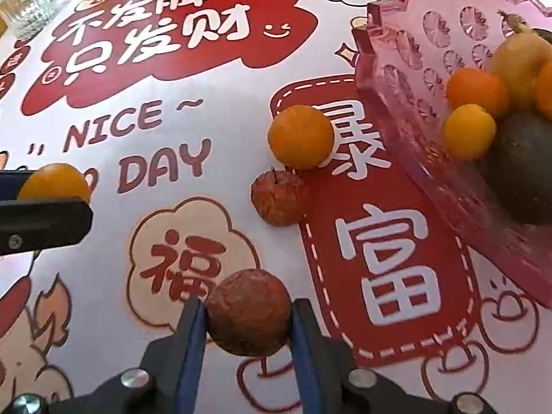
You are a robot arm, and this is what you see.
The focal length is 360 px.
Q1. How wide is the wrinkled brown round fruit, for grasping purposes? I need it in cm.
A1. 2.7

Q2. which is nearer, the wrinkled brown round fruit or the pink scalloped plastic fruit tray
A2. wrinkled brown round fruit

Q3. If you stretched a string from the wrinkled brown round fruit near (249, 311) straight to the pink scalloped plastic fruit tray near (412, 43), how long would it be? I need it in cm.
A3. 20.8

